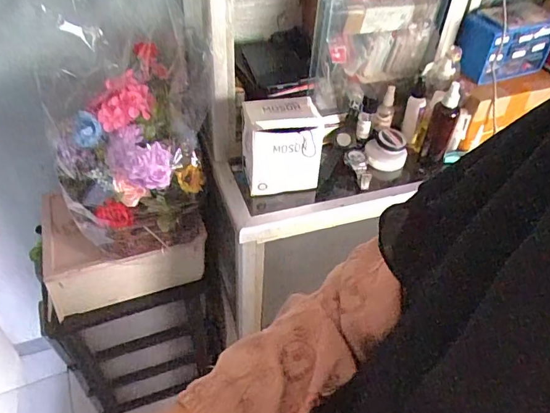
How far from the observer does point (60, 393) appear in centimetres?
136.4

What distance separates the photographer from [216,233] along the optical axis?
1.022 meters

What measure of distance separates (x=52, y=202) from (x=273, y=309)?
575mm

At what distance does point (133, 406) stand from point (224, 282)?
0.555 m

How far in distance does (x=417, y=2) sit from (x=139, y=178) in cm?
59.2

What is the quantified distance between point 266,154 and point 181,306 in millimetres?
575

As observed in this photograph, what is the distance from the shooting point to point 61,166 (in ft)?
2.728

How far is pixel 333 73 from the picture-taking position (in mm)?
881

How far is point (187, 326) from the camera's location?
4.014 ft

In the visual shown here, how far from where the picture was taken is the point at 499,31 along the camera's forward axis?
0.811 m

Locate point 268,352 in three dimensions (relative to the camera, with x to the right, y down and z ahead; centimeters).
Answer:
(-0.5, 11.8, 36.8)

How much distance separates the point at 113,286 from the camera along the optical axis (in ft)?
3.265

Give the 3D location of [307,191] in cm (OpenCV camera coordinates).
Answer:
(6.1, -2.7, 83.9)

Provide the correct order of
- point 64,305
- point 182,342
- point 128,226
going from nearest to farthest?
point 128,226, point 64,305, point 182,342

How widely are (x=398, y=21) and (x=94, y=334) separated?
3.119 feet

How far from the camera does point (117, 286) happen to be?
1.002 m

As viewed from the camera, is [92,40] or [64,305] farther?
[64,305]

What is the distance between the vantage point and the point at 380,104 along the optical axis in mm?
905

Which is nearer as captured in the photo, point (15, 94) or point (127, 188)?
point (127, 188)

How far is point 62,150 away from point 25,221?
0.453 meters

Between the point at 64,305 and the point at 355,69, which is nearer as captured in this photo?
the point at 355,69

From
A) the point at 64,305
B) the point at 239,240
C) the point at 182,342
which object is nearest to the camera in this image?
the point at 239,240

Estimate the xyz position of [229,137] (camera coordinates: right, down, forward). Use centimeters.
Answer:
(-8.5, -12.9, 84.6)
